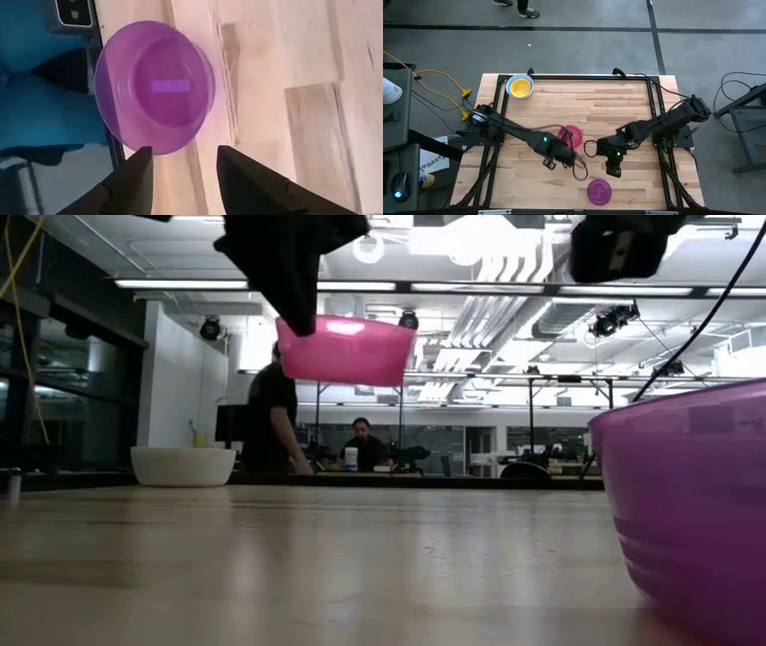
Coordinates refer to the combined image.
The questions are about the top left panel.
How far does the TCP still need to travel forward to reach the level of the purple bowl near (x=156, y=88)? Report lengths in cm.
19.2 cm
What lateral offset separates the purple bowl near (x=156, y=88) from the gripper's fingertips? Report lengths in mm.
left 19 mm
